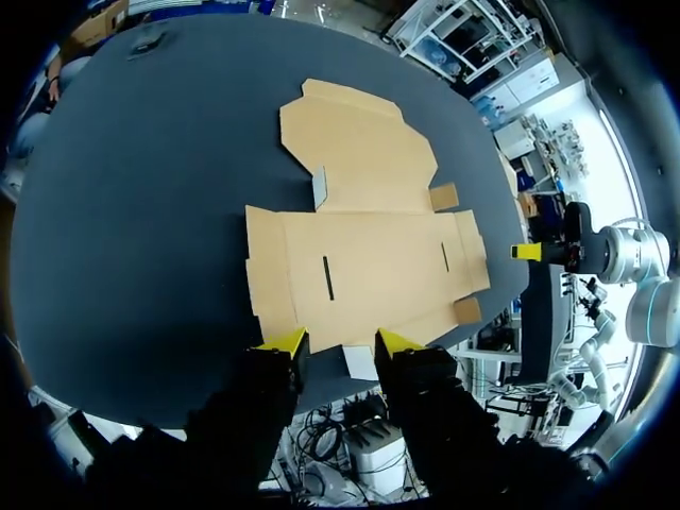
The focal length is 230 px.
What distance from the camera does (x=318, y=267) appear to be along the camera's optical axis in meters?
0.217

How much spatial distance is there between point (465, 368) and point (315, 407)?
175.0cm

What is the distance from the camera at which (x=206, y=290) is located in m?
0.167

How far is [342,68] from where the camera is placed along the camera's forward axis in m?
0.309

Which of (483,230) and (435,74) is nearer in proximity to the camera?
(483,230)

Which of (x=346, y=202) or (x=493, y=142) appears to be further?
(x=493, y=142)

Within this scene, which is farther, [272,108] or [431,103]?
[431,103]

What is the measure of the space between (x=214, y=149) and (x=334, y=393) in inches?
11.17

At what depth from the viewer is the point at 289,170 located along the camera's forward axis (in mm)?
225

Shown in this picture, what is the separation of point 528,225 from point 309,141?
400.4cm

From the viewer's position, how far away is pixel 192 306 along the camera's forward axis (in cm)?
15.8

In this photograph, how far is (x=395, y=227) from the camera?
0.274 metres

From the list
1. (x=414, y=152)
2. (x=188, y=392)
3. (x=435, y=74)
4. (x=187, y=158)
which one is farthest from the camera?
(x=435, y=74)

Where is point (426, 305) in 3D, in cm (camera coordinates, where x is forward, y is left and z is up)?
(27.3, -11.1, -7.4)

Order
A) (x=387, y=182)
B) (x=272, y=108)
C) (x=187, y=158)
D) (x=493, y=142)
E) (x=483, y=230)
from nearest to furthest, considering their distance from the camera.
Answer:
(x=187, y=158), (x=272, y=108), (x=387, y=182), (x=483, y=230), (x=493, y=142)

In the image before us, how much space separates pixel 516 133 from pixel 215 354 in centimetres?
410.8

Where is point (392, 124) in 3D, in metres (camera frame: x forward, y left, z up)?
(0.322, -0.083, 0.205)

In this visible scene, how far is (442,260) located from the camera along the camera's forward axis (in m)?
0.305

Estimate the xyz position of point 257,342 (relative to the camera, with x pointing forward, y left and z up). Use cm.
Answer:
(17.8, 7.5, -8.4)

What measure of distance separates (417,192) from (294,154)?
0.182 meters

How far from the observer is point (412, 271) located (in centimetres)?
27.3

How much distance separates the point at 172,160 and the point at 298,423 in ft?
3.242

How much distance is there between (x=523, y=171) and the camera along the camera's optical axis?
2.604 m
